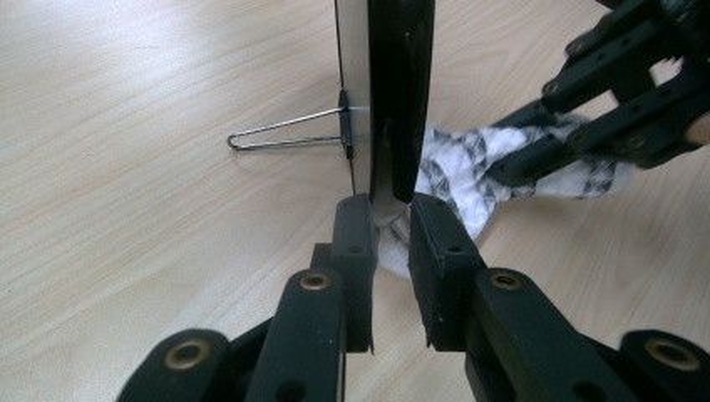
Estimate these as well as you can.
Which one is less deep in the scene, the spot at [131, 332] or the spot at [22, 49]? Answer in a sentence.

Looking at the spot at [131, 332] and the spot at [22, 49], what sits nearer the lens is the spot at [131, 332].

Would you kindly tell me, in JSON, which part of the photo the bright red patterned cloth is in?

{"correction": "The patterned cloth is not red; it is white with dark grey or black markings.", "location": "right of centre"}

I need to know if the spot at [57, 72] is closer than 60 centimetres to the camera.

Yes.

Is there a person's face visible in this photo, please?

No, there is no face visible in this photo.

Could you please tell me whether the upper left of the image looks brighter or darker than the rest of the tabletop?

The upper left looks brighter, with a pale sheen of light on the surface.

Okay, the cloth at [456, 168] versus the spot at [252, 86]: which one's closer to the camera? Answer in a sentence.

Of the two, the cloth at [456, 168] and the spot at [252, 86], the one nearest the camera is the cloth at [456, 168].

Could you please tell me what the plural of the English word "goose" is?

The plural of "goose" is "geese".

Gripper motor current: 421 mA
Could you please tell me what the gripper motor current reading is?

The gripper motor current reading is 421 mA.

dist the spot at [17, 49] to the cloth at [456, 168]? Answer in a sentence.

The distance separating the spot at [17, 49] and the cloth at [456, 168] is roughly 28.4 centimetres.

